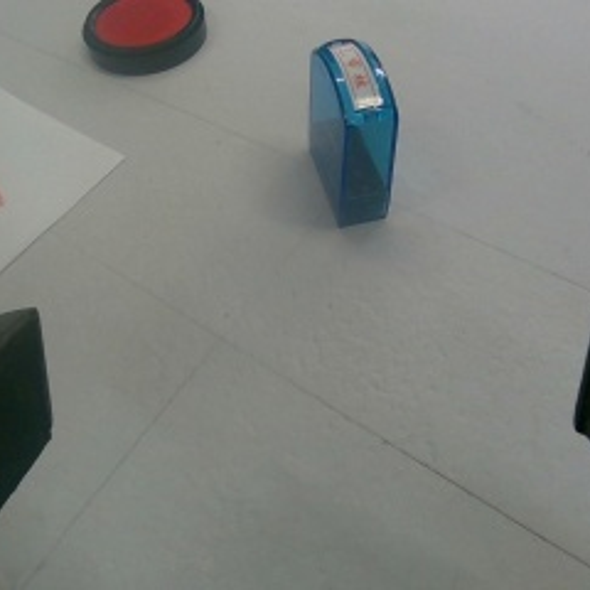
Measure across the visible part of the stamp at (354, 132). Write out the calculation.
Actual span: about 6.9 cm
Endpoints: (354, 40), (354, 224)
Span in pixels = 224 - 40 = 184 px
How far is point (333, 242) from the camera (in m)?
0.220
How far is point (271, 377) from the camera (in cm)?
19.1
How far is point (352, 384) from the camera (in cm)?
18.7
